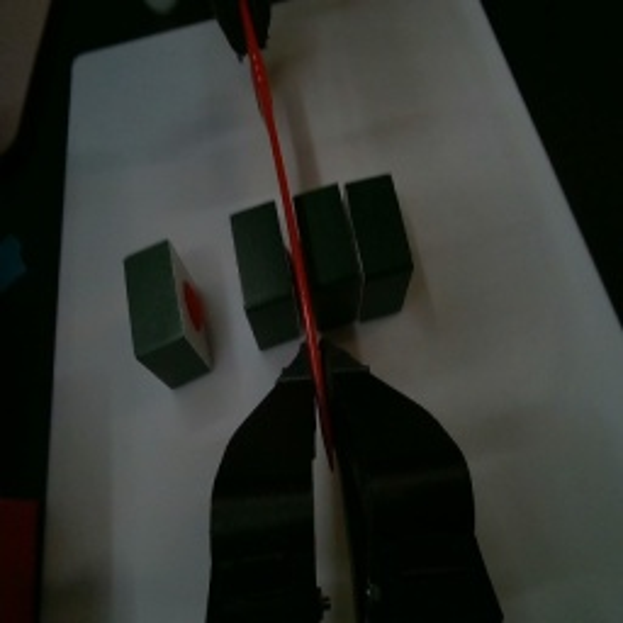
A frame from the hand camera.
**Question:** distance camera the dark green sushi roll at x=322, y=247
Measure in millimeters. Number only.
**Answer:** 139

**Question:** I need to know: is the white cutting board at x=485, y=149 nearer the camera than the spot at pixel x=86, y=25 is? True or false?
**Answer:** true

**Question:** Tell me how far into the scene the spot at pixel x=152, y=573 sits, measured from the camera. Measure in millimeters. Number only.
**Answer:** 145

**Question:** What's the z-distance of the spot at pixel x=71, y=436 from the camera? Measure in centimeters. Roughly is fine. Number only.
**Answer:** 16

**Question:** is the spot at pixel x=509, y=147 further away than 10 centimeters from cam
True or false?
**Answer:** true

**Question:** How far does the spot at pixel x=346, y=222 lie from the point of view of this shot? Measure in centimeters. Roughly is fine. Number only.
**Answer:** 14

